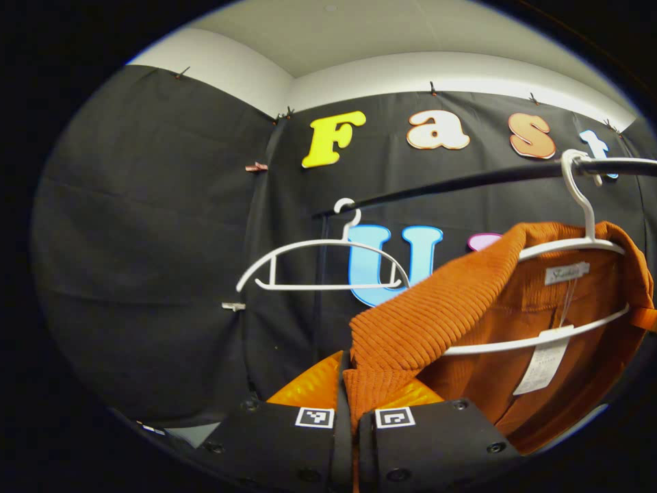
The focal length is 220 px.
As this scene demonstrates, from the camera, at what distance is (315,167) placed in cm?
89.7

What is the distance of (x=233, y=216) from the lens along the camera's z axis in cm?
96.0

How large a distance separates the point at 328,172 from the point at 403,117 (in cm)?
42.1

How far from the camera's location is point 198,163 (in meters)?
0.774

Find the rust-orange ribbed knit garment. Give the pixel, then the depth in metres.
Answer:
(423, 322), 0.097 metres

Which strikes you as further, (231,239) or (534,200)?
(231,239)

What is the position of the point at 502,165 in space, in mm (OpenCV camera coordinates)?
(577, -323, 519)

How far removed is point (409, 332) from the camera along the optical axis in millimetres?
96

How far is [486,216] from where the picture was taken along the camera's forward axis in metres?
0.547

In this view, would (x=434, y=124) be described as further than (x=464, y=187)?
Yes

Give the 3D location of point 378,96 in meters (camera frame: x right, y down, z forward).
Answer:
(0.211, -0.818, 0.798)

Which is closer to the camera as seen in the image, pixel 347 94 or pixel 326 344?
pixel 326 344

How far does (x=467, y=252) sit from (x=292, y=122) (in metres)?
1.128

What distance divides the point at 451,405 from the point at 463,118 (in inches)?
37.76

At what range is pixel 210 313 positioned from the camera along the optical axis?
0.832 m

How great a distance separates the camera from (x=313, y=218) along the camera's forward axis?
58.1 centimetres

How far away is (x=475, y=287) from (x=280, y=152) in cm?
114.3

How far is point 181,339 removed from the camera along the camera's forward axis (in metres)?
0.685
